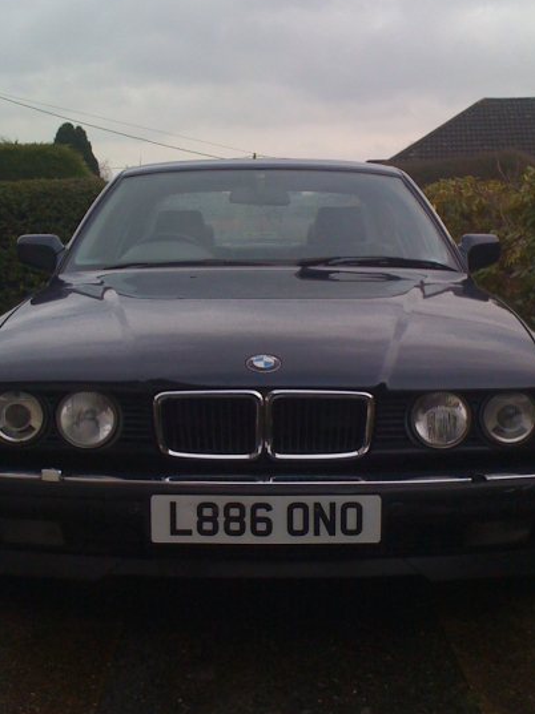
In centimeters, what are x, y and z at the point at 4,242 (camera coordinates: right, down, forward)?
(-300, -131, 1198)

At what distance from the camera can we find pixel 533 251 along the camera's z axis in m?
5.84

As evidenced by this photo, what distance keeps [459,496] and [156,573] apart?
827 millimetres

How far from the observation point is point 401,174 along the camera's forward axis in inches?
185

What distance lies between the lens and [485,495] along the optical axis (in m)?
2.78

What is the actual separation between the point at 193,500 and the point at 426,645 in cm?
88

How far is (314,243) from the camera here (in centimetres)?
411

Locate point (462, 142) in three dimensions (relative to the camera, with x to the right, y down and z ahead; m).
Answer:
(7.55, -8.29, 40.86)

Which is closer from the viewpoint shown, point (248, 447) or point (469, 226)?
point (248, 447)

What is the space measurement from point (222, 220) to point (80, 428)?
1634mm

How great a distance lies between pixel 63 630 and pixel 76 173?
49.5 ft

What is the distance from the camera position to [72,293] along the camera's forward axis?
11.9ft

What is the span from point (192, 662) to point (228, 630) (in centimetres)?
25

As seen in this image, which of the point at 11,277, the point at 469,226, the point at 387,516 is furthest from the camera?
the point at 11,277

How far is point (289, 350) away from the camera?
2880 millimetres

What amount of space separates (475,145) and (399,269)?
38262mm

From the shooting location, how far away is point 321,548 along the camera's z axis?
2753 millimetres

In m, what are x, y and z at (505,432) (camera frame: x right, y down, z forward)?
(0.65, 0.21, 2.87)

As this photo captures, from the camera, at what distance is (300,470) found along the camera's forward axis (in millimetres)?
2778

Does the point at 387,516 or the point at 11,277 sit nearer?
the point at 387,516

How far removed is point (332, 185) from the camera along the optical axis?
14.5 feet

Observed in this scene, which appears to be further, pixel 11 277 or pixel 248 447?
pixel 11 277

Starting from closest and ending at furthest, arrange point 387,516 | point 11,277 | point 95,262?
1. point 387,516
2. point 95,262
3. point 11,277
